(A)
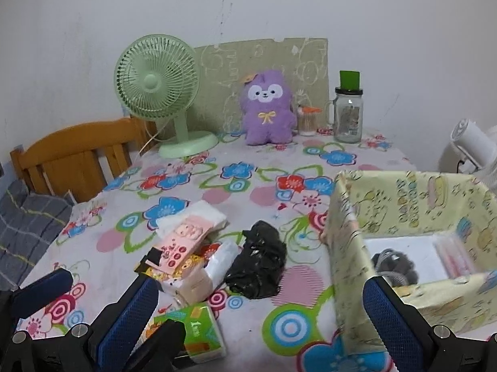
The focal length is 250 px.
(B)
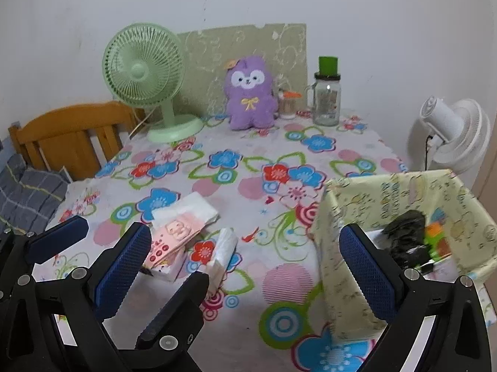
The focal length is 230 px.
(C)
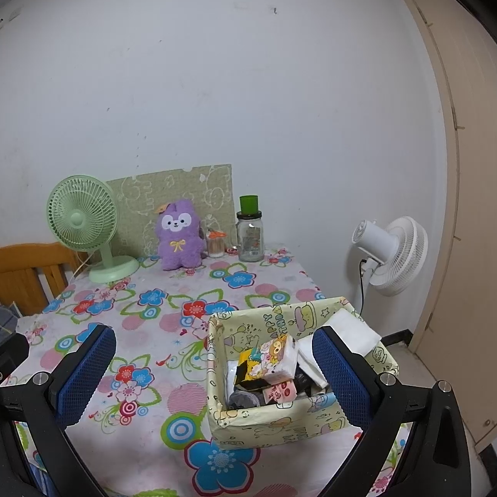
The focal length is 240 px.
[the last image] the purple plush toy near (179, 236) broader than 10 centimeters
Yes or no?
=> Yes
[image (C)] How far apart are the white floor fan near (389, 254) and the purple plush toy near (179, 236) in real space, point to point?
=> Roughly 67.7 centimeters
